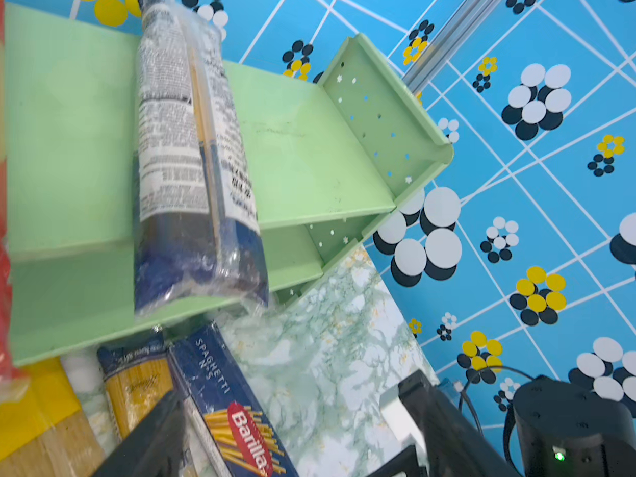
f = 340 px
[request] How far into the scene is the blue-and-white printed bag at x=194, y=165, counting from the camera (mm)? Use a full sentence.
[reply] The distance from the camera to the blue-and-white printed bag at x=194, y=165 is 204 mm.
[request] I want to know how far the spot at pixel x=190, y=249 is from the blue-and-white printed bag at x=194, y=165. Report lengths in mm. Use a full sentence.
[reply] The straight-line distance between the spot at pixel x=190, y=249 and the blue-and-white printed bag at x=194, y=165 is 56 mm.
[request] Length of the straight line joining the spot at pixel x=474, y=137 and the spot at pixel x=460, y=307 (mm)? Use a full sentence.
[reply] Measured in 3D, the distance from the spot at pixel x=474, y=137 to the spot at pixel x=460, y=307 is 319 mm.
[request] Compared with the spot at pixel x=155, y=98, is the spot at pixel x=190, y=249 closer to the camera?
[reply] Yep
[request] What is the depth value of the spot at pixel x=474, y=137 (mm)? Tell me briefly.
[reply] The depth of the spot at pixel x=474, y=137 is 669 mm.
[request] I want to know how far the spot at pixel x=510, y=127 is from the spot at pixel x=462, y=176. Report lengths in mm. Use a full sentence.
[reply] Taking depth into account, the spot at pixel x=510, y=127 and the spot at pixel x=462, y=176 are 115 mm apart.
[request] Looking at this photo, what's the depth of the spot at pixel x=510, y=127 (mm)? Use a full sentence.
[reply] In camera coordinates, the spot at pixel x=510, y=127 has a depth of 625 mm.
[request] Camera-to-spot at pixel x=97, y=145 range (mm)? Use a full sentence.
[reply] The spot at pixel x=97, y=145 lies at roughly 207 mm from the camera.
